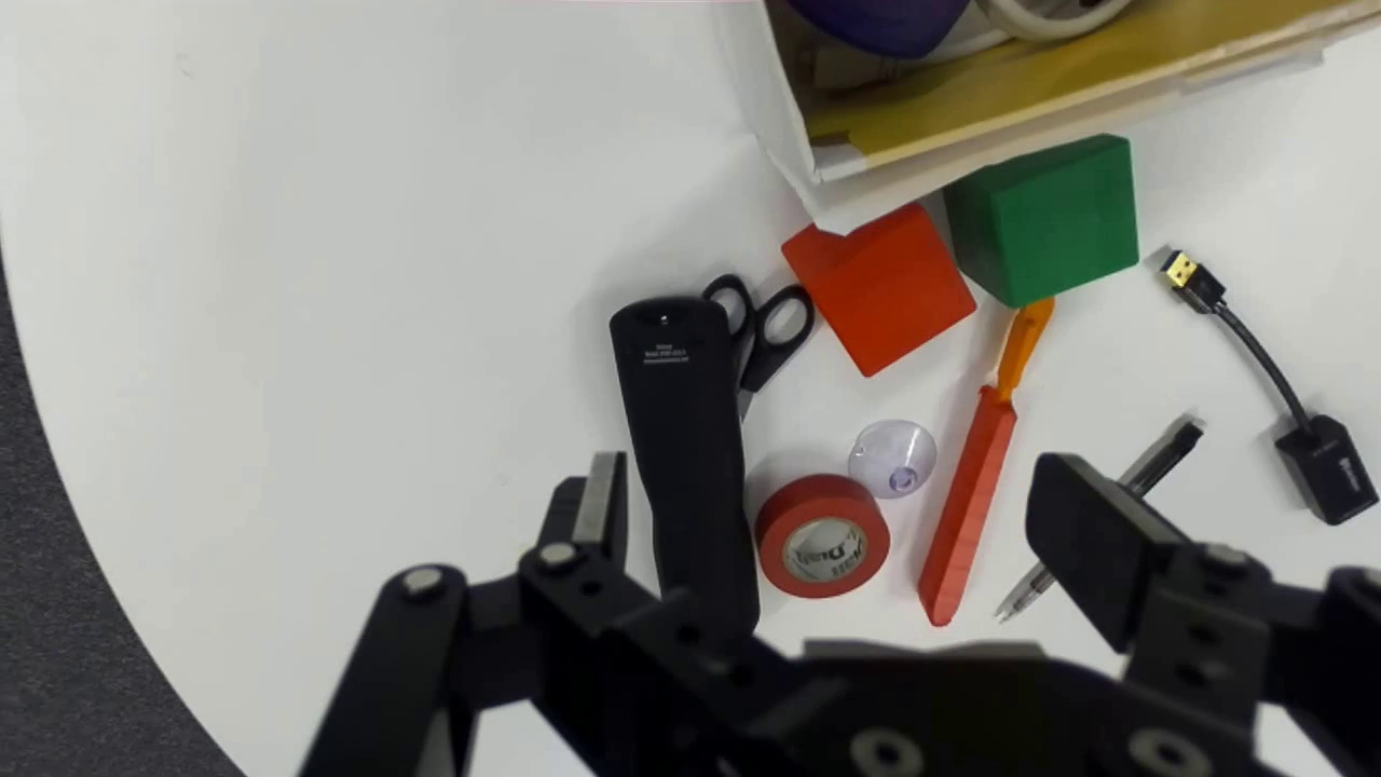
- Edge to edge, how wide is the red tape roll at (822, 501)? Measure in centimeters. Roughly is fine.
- 7 cm
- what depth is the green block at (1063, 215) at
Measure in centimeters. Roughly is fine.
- 26 cm
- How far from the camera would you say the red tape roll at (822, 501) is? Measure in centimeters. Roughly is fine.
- 36 cm
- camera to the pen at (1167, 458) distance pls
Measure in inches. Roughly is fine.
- 15 in
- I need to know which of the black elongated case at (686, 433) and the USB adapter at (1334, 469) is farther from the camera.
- The USB adapter
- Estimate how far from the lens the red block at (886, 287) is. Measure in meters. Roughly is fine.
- 0.27 m
